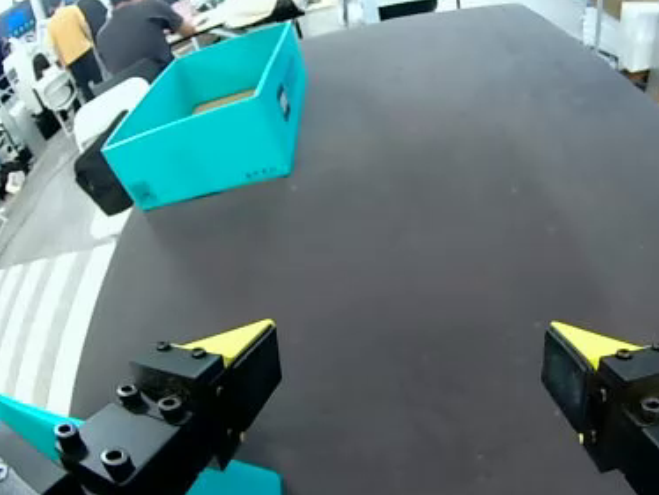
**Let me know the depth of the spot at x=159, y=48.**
About 61.2 inches.

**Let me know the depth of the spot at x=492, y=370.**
About 11.8 inches.

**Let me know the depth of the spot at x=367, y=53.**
About 31.2 inches.

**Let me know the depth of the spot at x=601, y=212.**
About 13.8 inches.

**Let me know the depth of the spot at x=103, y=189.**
About 50.9 inches.

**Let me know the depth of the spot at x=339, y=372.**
About 13.7 inches.

